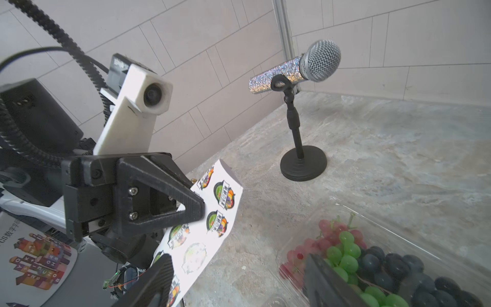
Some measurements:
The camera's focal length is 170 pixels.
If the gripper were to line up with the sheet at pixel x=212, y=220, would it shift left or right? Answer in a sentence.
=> In this image, the sheet at pixel x=212, y=220 sits on the gripper's left.
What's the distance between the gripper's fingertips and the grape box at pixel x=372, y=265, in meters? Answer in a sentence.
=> Measured at the fingertips, my distance to the grape box at pixel x=372, y=265 is 0.207 m.
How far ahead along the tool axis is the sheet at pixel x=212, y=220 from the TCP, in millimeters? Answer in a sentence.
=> Counting only the direction the gripper points, the sheet at pixel x=212, y=220 is ahead of the jaw tips by 41 mm.
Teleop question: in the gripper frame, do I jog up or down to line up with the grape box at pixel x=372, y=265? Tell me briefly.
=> It's down.
